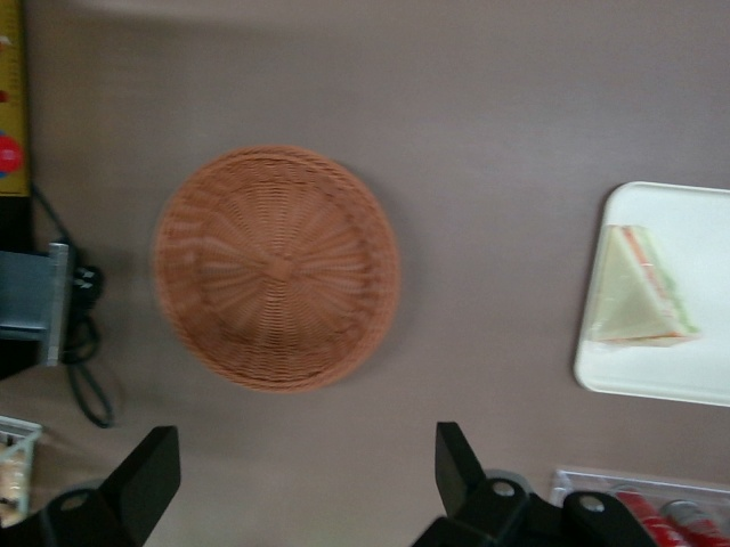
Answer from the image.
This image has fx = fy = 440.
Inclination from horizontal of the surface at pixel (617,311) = 1°
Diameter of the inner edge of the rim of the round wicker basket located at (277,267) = 276 mm
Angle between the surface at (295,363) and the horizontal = 48°
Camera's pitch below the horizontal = 80°
